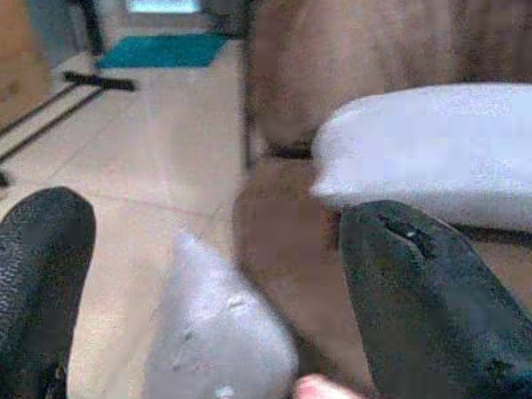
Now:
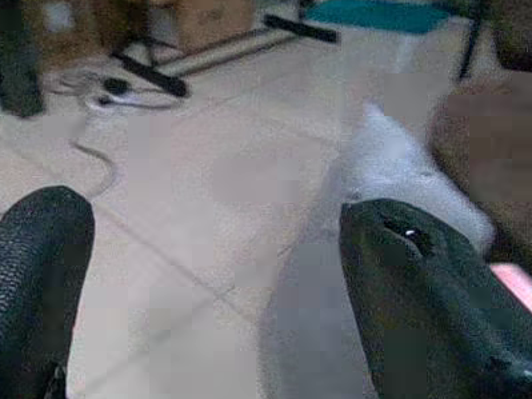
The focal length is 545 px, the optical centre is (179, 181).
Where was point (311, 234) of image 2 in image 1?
[161, 365]
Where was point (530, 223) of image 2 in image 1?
[321, 332]
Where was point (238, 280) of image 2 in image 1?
[108, 383]
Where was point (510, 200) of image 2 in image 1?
[304, 313]
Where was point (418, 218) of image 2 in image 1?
on the gripper
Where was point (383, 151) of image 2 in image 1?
[201, 283]
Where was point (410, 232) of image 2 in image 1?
on the gripper
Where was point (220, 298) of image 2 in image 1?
out of view
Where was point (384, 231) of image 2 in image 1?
on the gripper
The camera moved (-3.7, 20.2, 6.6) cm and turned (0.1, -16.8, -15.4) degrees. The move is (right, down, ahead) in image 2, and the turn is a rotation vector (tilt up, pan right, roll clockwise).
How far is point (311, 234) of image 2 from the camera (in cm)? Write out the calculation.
Same point in image 1: (161, 365)
Lens distortion: small
With the camera's turn undone = (161, 365) rotated by (-0.1, 16.8, 15.4) degrees = (272, 380)
Parallax in y = 380 - 234 = 146 px
Pixels from centre = 380 - 181 = 199 px
Depth = (focal length * move down - pixels from centre * move ahead) / parallax = (545 * 20.2 - 199 * 6.6) / 146 = (11009 - 1313.4) / 146 = 9695.6 / 146 = 66.4 cm
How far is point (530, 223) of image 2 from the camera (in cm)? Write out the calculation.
Same point in image 1: (321, 332)
Lens distortion: small
With the camera's turn undone = (321, 332) rotated by (-0.1, 16.8, 15.4) degrees = (455, 410)
Parallax in y = 410 - 223 = 187 px
Pixels from centre = 410 - 181 = 229 px
Depth = (focal length * move down - pixels from centre * move ahead) / parallax = (545 * 20.2 - 229 * 6.6) / 187 = (11009 - 1511.4) / 187 = 9497.6 / 187 = 50.8 cm
